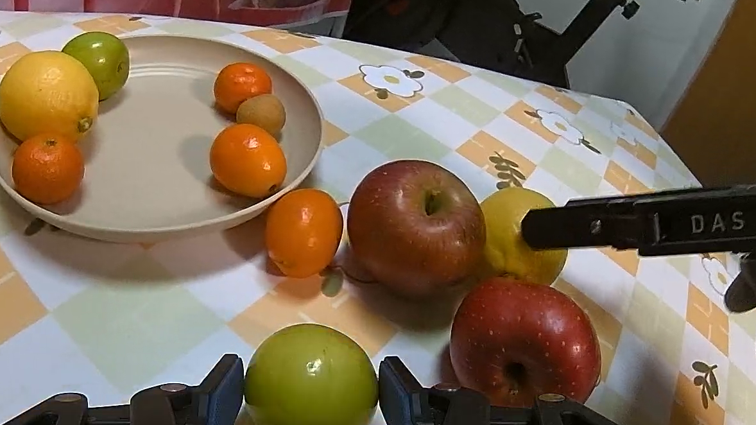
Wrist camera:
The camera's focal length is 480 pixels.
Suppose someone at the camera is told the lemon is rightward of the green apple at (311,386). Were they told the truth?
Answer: no
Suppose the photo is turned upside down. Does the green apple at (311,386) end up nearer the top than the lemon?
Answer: yes
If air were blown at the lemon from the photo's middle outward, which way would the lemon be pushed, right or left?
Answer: left
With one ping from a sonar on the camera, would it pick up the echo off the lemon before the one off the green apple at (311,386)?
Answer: no
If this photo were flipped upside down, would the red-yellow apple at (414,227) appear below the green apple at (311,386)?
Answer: yes
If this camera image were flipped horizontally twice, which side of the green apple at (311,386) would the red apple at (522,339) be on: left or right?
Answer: right
